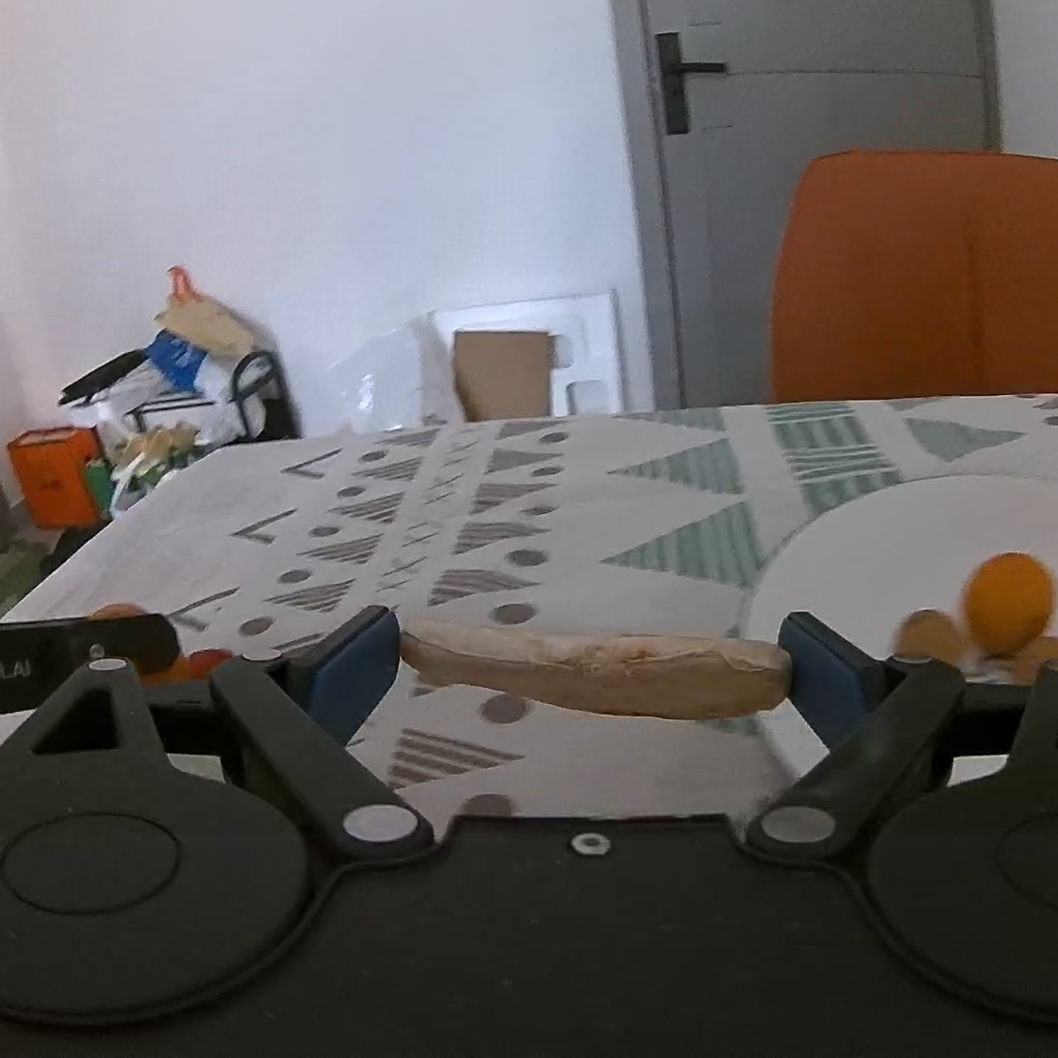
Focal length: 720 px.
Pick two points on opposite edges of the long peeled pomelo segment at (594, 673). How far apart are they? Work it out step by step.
True span ≈ 1.5 cm
Endpoints: (592, 713), (597, 635)
Span in pixels = √((597 − 592)² + (713 − 635)²) = 78 px
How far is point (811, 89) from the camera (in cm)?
138.9
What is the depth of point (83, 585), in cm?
35.9
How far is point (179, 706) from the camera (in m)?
0.076
